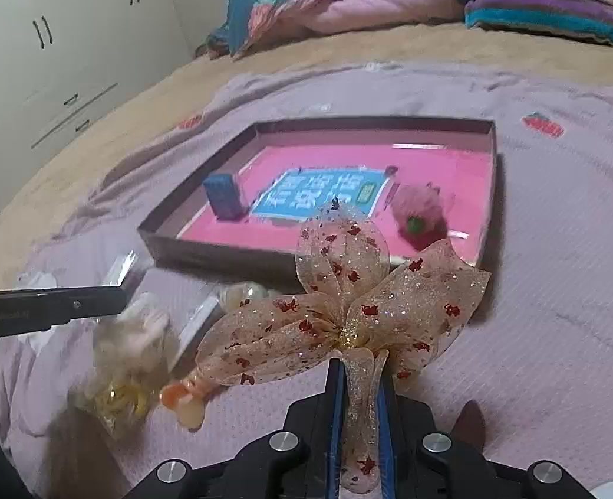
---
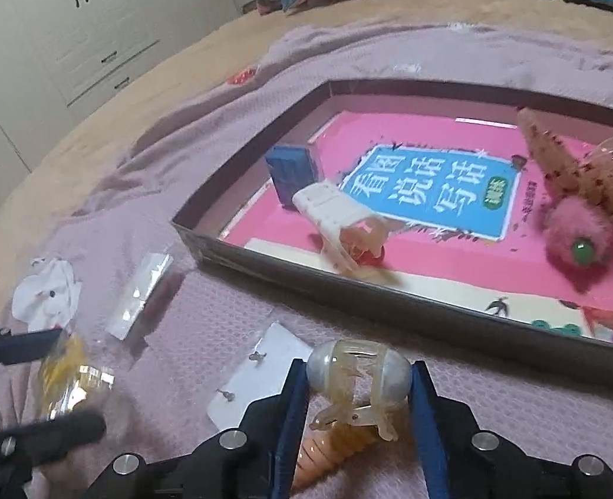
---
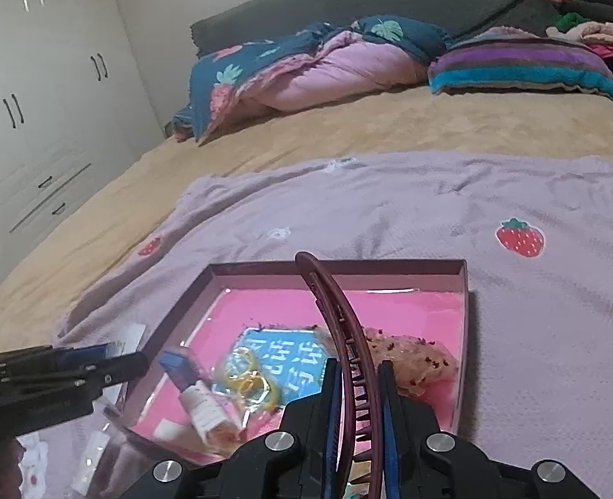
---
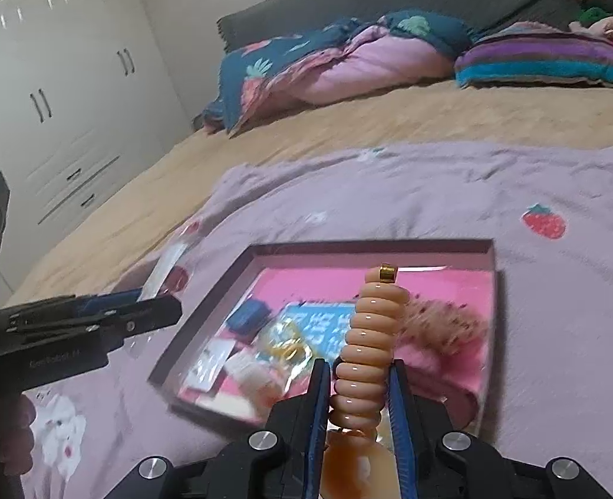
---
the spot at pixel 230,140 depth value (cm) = 134.5
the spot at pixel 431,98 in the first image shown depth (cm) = 46.7
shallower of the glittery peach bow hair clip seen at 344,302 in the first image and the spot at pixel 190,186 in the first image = glittery peach bow hair clip seen at 344,302 in the first image
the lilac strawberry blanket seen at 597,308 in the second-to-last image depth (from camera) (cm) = 24.0
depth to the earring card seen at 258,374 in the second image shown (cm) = 17.9
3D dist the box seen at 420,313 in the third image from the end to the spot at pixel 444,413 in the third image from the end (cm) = 7.3
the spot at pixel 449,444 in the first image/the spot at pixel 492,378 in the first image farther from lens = spot at pixel 492,378 in the first image
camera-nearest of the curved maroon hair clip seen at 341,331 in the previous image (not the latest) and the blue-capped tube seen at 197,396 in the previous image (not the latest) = curved maroon hair clip
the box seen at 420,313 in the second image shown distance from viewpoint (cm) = 14.9
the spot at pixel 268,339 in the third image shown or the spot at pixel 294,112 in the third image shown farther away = spot at pixel 294,112 in the third image shown
